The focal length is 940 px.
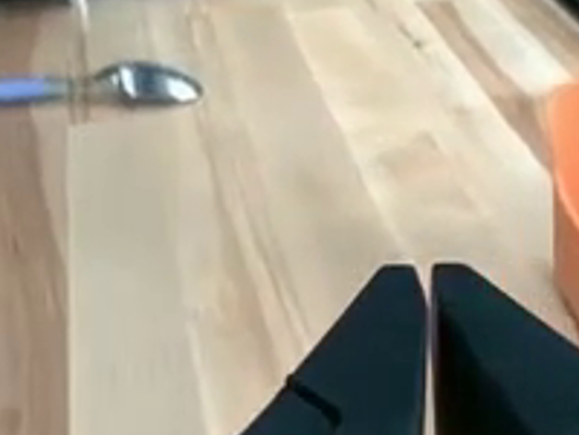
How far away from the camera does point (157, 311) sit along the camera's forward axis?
36.7 centimetres

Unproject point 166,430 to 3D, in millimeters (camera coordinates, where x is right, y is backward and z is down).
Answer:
(-40, -320, 70)

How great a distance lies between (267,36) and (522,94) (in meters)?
0.159

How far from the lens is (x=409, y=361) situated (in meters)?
0.079

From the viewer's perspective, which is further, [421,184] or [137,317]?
[421,184]

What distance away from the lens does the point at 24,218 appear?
1.363 feet

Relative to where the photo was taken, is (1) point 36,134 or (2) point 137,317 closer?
(2) point 137,317

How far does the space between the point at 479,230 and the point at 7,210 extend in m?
0.208

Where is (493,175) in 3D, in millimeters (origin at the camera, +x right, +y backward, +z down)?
(98, -443, -20)

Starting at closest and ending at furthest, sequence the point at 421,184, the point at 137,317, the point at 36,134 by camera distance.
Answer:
the point at 137,317 → the point at 421,184 → the point at 36,134

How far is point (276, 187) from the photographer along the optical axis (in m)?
0.436

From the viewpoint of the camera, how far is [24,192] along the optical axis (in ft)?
1.417

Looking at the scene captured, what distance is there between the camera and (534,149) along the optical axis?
462mm

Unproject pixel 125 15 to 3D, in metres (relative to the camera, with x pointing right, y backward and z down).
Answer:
(-0.102, -0.590, -0.127)

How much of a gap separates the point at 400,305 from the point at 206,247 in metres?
0.312

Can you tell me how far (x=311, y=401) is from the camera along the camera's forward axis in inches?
2.84

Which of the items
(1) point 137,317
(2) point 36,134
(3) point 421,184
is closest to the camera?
(1) point 137,317

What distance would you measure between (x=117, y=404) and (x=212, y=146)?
0.551 feet

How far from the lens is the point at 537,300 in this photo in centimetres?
37.2

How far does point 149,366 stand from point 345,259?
0.095 m

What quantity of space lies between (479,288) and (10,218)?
1.145 ft

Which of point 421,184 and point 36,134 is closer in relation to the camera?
point 421,184

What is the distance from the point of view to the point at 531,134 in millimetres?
472
